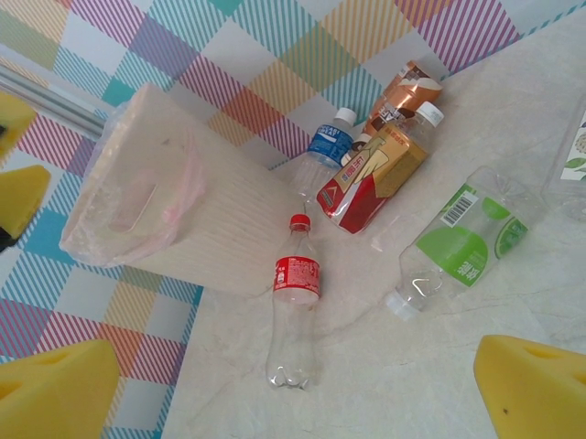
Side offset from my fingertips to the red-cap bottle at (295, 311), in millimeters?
right: 6 mm
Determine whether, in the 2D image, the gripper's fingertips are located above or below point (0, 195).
below
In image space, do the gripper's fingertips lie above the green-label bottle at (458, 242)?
no
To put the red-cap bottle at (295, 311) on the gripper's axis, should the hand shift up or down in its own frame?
down
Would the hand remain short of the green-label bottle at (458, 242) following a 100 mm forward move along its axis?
yes
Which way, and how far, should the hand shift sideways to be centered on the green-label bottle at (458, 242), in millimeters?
right: 144 mm
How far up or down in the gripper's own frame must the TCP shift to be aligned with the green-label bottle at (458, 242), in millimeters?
down: 82 mm
